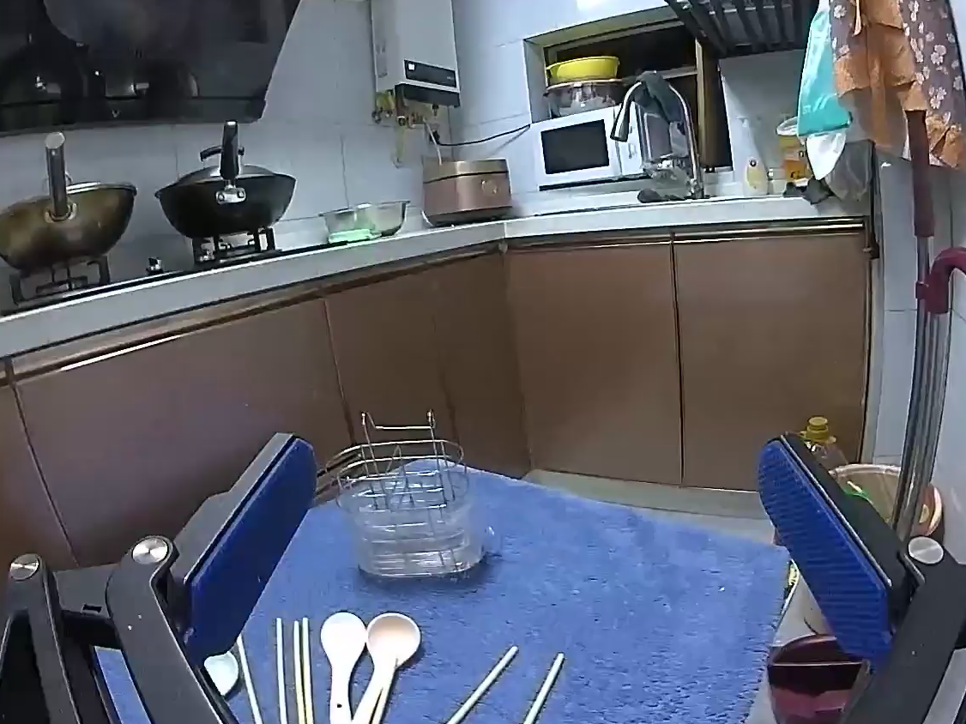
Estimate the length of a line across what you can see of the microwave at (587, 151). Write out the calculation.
Physical size ≈ 25.2 cm
Edges: (583, 112), (592, 183)
Size in the image = √((592 - 583)² + (183 - 112)²) = 72 px
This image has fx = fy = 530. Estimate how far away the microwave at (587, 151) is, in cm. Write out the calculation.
Distance = focal length × physical size / size in the image = 530 × 25.2 / 72 = 185.5 cm
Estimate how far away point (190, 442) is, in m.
0.623
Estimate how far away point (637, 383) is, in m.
1.273
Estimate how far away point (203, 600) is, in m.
0.061
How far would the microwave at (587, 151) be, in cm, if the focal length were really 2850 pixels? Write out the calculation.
Distance = focal length × physical size / size in the image = 2850 × 25.2 / 72 = 997.5 cm
